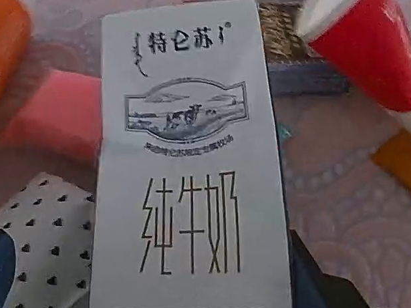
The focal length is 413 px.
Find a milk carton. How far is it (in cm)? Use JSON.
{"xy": [187, 207], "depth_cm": 10.9}
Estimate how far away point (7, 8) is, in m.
0.201
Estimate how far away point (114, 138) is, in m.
0.123
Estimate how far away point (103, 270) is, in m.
0.106
